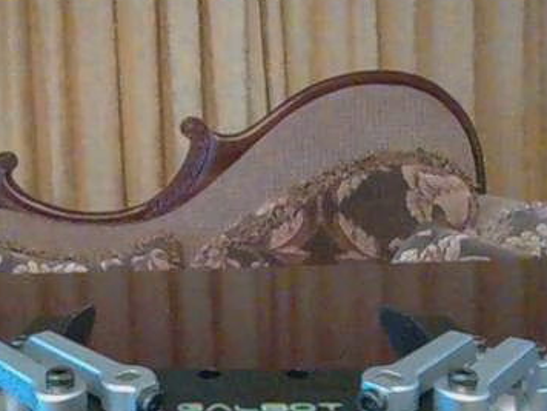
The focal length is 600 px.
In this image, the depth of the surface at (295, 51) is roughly 2.23 m.
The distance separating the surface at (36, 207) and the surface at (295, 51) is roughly 1.10 m.
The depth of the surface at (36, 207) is 1.70 m.
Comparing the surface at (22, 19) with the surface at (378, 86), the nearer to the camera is the surface at (378, 86).
